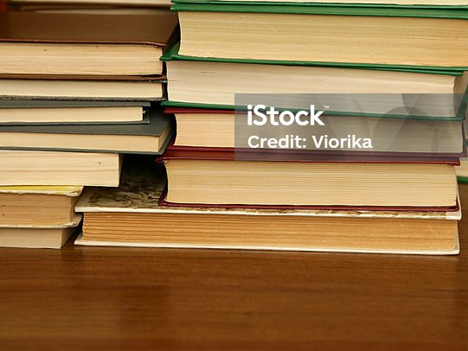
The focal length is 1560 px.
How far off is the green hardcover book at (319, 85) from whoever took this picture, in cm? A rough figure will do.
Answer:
106 cm
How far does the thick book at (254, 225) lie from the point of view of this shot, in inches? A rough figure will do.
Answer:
42 in
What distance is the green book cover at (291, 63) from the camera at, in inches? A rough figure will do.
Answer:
41 in
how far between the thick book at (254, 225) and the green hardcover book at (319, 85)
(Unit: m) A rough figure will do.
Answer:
0.11 m
